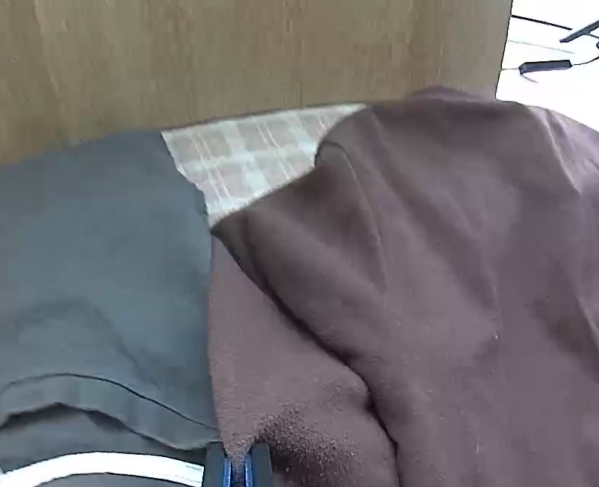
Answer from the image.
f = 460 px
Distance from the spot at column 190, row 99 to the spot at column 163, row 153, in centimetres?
6.5 centimetres
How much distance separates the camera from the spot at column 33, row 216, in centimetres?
22.8 centimetres
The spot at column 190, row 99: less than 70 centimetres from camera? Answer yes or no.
yes
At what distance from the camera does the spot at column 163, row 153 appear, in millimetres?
278 millimetres
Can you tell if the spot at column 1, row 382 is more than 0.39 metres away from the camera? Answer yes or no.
no
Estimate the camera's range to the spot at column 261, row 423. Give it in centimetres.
13.8 centimetres
